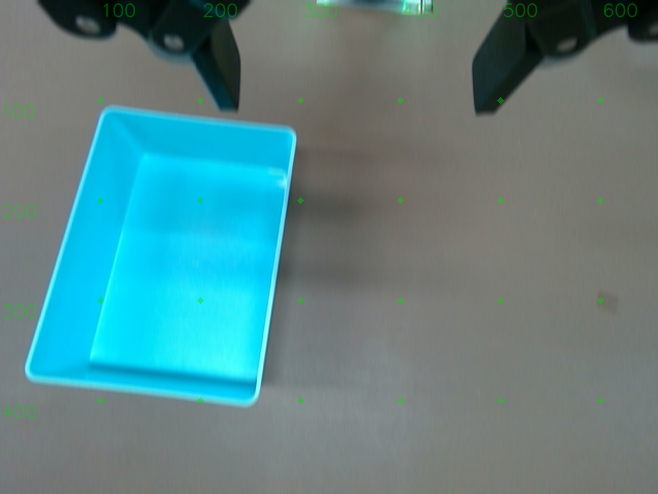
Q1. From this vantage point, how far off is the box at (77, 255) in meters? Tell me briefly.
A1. 0.46 m, roughly.

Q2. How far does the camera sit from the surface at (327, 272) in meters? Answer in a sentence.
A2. It's 0.54 m away.

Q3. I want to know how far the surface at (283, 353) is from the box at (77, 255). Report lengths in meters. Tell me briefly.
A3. Roughly 0.27 m.

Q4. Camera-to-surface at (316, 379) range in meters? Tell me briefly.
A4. Looks like 0.50 m.

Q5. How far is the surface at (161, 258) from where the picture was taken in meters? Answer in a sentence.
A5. It's 0.53 m away.

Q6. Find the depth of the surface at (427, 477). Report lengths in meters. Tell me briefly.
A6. About 0.48 m.

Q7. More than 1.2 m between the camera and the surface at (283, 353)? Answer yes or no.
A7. No.

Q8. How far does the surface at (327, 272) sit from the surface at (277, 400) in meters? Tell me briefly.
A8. Around 0.18 m.

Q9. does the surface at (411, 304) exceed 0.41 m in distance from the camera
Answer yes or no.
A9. Yes.

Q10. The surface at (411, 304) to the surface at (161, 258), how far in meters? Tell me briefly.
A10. About 0.34 m.

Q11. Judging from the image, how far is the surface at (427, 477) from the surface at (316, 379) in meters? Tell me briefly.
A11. Estimated: 0.18 m.

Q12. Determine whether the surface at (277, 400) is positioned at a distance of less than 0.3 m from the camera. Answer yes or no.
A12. No.

